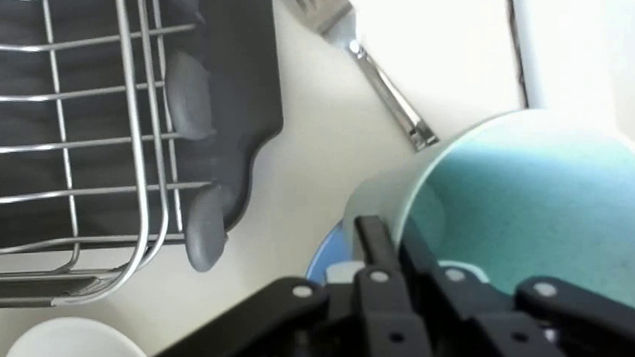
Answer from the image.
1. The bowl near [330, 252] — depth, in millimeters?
305 mm.
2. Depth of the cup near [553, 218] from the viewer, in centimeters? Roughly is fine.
20 cm.
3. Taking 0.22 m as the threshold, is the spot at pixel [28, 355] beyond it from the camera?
Yes.
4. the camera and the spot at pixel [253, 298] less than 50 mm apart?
No.
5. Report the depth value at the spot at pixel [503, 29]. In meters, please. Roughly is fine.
0.34 m.
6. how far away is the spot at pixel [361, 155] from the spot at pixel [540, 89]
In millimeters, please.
113 mm.
